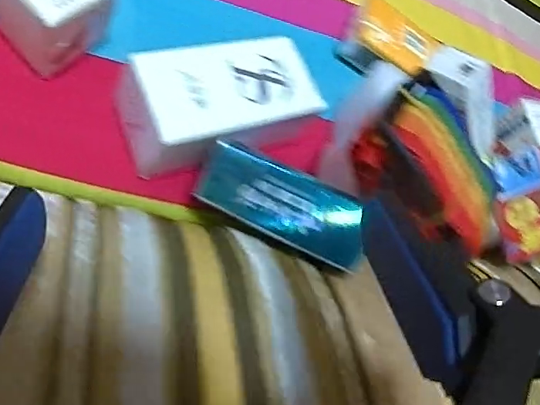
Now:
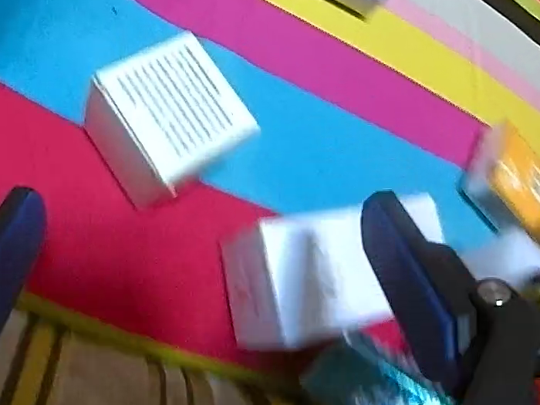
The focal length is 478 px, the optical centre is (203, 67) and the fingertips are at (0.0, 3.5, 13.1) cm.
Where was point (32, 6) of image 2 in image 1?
out of view
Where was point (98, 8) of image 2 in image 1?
out of view
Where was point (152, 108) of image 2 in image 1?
out of view
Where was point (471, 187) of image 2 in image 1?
[345, 49]
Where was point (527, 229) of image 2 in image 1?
[399, 68]
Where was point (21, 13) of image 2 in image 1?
out of view
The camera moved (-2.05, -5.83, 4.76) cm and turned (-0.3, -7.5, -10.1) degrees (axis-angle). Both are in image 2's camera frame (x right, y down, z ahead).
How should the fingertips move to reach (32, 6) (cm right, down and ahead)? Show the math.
Match in image 1: out of view, so can't triangulate
Estimated depth ≈ 17.7 cm
Right of the camera ≈ -6.6 cm
Down from the camera ≈ -2.4 cm
From the fingertips = (right, down, depth) - fingertips = (-6.6, -2.4, 17.7) - (0.0, 3.5, 13.1) = (-6.6, -5.9, 4.6) cm
Between the fingers? no
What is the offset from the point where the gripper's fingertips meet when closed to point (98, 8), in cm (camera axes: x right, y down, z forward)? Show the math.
Match in image 1: out of view, so can't triangulate
Estimated depth ≈ 19.8 cm
Right of the camera = (x - centre x) × depth / focal length = (98 - 203) × 19.8 / 478 = -4.3 cm
Down from the camera = (y - centre y) × depth / focal length = (8 - 67) × 19.8 / 478 = -2.4 cm
From the fingertips = (right, down, depth) - fingertips = (-4.3, -2.4, 19.8) - (0.0, 3.5, 13.1) = (-4.3, -5.9, 6.7) cm
Between the fingers? no
